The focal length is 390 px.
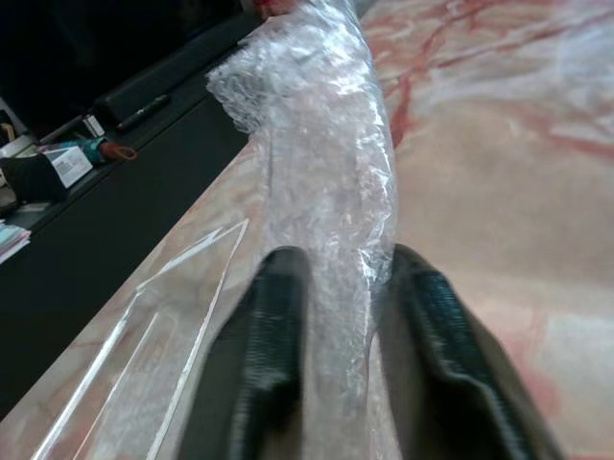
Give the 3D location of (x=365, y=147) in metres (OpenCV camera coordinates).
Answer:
(0.016, -0.024, 0.112)

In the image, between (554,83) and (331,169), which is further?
(554,83)

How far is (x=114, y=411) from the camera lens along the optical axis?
19.3cm

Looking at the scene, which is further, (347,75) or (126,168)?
(126,168)

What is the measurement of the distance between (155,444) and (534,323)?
6.78 inches

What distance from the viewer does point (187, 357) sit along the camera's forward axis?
0.670ft

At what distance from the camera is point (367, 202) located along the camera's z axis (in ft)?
0.341

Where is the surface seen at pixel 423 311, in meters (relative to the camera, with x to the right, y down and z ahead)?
(0.020, 0.015, 0.068)

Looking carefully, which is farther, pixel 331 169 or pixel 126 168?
pixel 126 168

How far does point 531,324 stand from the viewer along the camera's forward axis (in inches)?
6.31

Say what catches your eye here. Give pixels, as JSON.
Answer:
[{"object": "crinkled clear plastic wrap", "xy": [326, 163]}]

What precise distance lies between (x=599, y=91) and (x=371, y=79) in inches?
9.48

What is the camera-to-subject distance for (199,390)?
6.0cm

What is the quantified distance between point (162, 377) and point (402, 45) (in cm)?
43.4

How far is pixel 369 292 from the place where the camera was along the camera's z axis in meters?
0.084

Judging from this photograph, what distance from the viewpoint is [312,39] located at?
13.2 cm

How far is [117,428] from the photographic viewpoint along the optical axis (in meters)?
0.185

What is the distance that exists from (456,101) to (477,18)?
0.208 m
